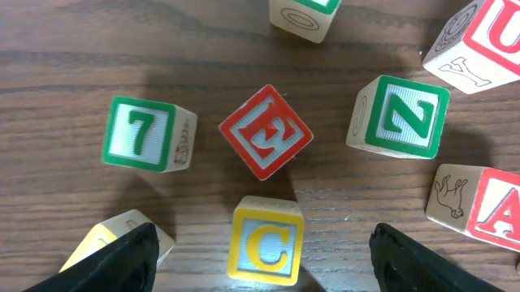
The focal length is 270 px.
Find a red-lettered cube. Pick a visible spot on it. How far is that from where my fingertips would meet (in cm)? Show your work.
Where the fingertips would meet: at (258, 239), depth ≈ 9.5 cm
Red-lettered cube: at (266, 132), depth ≈ 10.9 cm
Ahead = object depth − fingertip depth = 10.9 − 9.5 = 1.4 cm
Right of the fingertips ≈ 0.3 cm
Down from the fingertips ≈ -3.9 cm
Total distance = √(ahead² + right² + down²) = √(1.4² + 0.3² + (-3.9)²) = 4.2 cm
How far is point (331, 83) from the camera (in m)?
0.140
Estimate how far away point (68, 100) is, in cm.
14.9
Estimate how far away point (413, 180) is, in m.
0.136
